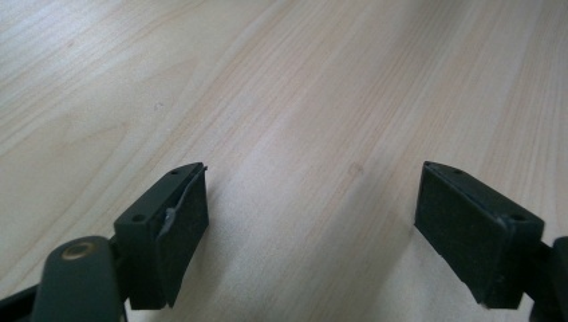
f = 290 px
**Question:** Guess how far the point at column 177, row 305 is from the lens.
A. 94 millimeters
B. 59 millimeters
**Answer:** A

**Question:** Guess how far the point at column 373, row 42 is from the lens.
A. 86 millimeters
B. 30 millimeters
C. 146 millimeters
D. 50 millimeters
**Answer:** C

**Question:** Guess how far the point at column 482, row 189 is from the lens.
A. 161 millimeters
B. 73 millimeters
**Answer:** B

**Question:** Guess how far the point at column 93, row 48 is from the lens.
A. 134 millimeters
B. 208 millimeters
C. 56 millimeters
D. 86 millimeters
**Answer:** A

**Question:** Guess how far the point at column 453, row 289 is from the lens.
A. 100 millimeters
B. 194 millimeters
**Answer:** A

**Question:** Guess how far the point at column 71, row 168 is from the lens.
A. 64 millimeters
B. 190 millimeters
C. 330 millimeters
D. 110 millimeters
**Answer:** D

